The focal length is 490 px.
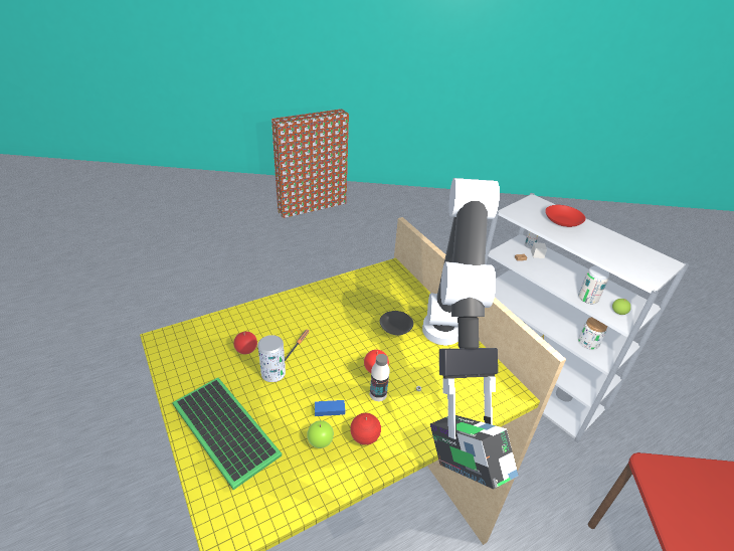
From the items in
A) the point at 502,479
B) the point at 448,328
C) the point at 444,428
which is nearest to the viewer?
the point at 502,479

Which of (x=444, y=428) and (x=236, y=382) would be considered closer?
(x=444, y=428)

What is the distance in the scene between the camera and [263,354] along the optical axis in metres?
1.270

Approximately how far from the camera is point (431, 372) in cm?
139.6

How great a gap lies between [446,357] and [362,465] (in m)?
0.355

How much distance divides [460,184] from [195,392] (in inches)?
33.67

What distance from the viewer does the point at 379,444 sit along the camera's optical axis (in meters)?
1.203

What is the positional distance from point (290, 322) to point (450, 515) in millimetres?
1051

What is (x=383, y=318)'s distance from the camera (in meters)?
1.539

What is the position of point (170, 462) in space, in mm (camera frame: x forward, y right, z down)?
(2037, -816, 776)

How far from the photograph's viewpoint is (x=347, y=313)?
1.575 metres

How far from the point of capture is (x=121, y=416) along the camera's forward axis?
7.205 ft

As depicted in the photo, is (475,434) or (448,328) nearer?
(475,434)

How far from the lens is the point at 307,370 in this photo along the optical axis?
4.521 ft

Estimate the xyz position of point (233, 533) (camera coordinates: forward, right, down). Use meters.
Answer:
(1.022, -0.277, 0.537)

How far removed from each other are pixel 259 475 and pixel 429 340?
62.6cm

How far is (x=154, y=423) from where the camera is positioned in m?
2.176
